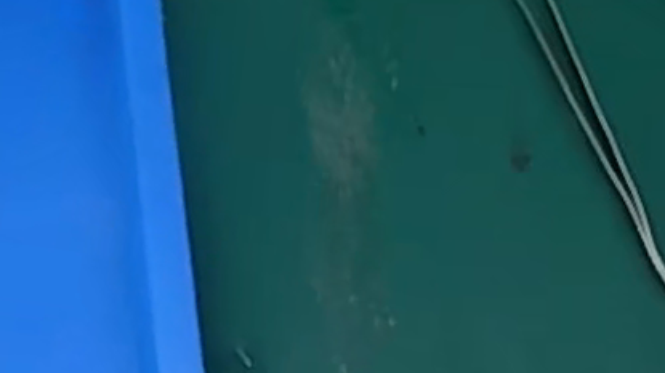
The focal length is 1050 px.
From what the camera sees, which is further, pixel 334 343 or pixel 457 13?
pixel 457 13

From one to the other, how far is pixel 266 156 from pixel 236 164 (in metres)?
0.011

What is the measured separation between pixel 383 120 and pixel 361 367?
0.090m

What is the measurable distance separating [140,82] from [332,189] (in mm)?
78

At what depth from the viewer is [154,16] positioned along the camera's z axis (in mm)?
367

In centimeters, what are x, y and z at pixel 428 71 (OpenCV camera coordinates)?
(3.6, -4.3, 39.1)

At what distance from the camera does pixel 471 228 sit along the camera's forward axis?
1.213 ft

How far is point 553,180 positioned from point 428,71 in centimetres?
6.1

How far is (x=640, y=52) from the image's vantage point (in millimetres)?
443

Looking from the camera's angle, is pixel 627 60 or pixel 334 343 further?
pixel 627 60

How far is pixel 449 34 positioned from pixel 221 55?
3.39 inches

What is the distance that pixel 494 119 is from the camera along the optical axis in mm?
383

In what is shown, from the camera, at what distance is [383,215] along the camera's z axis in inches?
14.73

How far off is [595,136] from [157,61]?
0.514 ft

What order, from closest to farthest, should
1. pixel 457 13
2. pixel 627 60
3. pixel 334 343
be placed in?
1. pixel 334 343
2. pixel 457 13
3. pixel 627 60

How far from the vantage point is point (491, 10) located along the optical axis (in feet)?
1.306

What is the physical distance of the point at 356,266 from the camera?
36.8cm

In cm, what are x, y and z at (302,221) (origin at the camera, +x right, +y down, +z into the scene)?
(-1.1, 1.2, 37.3)

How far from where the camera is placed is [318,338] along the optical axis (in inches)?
14.16

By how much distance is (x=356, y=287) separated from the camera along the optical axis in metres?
0.365

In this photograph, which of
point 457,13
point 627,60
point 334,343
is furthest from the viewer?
point 627,60

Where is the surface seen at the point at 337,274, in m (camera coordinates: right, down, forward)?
(0.001, 0.030, 0.367)
